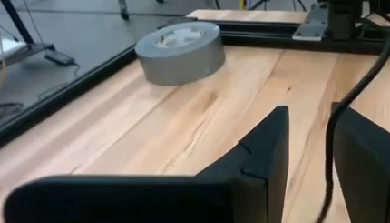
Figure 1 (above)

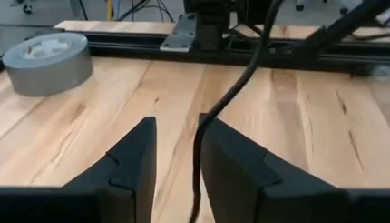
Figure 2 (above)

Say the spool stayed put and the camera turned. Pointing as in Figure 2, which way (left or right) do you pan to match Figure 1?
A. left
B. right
A.
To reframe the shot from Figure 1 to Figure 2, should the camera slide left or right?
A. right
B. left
A.
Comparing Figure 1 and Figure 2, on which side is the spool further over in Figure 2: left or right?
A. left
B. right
A.
